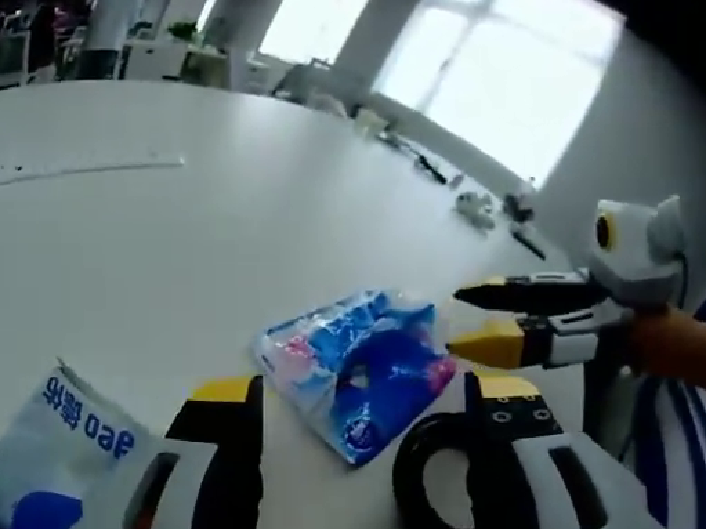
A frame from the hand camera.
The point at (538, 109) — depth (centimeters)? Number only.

159.8

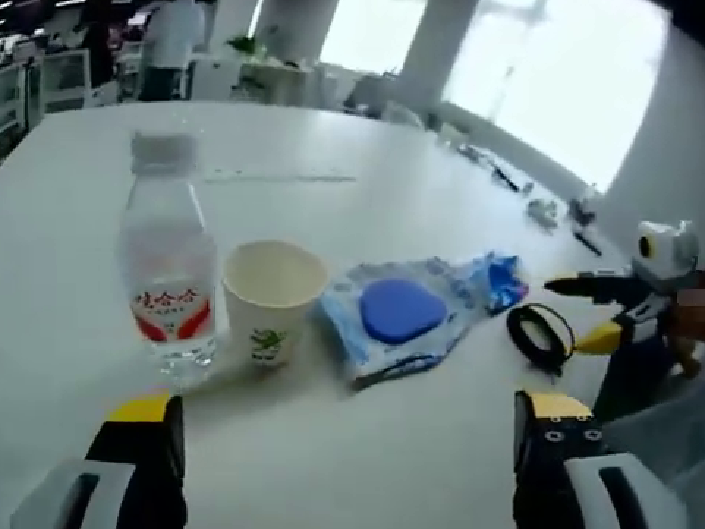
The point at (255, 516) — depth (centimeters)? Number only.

13.7

